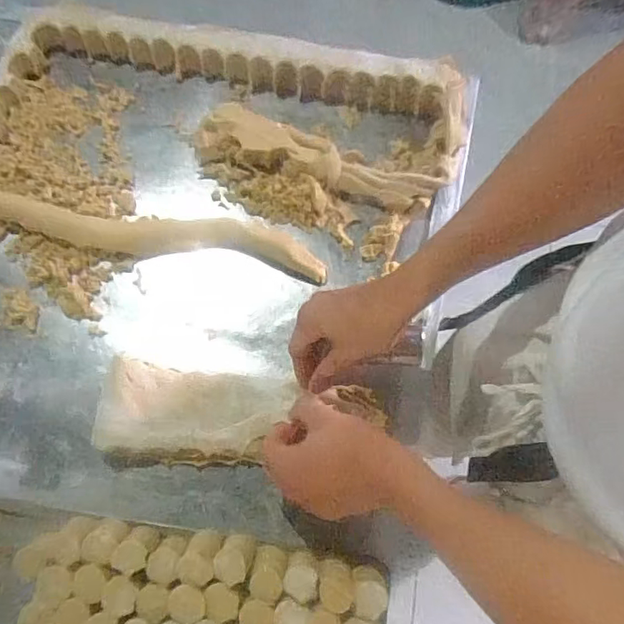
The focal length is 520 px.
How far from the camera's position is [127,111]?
68.2 centimetres

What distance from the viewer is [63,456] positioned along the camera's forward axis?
51.5 centimetres

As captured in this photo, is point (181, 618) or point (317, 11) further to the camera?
point (317, 11)

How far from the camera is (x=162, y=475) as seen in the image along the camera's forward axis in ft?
1.693

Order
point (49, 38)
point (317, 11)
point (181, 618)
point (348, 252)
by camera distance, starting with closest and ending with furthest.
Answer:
1. point (181, 618)
2. point (348, 252)
3. point (49, 38)
4. point (317, 11)

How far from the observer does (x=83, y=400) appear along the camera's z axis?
0.538 meters

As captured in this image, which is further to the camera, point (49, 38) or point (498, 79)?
point (498, 79)

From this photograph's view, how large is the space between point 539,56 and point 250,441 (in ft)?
5.837

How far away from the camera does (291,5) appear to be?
2042 millimetres

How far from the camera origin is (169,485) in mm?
512

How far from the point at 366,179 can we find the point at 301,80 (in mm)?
159

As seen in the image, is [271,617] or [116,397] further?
[116,397]

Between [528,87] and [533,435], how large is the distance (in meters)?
1.666

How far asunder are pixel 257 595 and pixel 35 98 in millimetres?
645

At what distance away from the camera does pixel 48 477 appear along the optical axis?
0.506 metres

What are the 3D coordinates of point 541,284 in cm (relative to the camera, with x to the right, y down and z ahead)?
(21.2, -2.4, 50.3)

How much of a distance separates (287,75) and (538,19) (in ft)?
4.677

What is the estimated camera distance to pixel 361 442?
1.360 feet

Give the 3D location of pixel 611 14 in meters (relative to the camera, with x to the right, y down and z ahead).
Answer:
(0.912, -0.903, 1.744)

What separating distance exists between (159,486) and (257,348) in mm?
178

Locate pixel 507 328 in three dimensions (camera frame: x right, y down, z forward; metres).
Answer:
(0.185, 0.017, 0.510)

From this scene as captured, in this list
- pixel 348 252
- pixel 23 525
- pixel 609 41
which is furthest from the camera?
pixel 609 41

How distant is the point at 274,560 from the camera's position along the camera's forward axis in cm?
45.4
